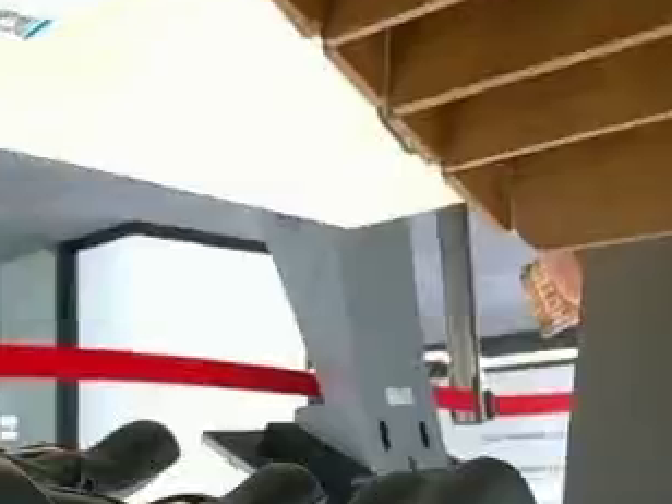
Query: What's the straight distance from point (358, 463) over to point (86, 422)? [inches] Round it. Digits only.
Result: 104
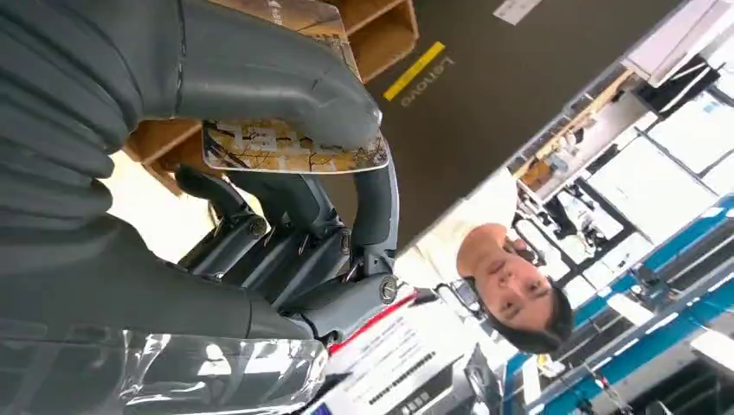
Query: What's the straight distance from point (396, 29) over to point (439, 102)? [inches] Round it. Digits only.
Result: 3
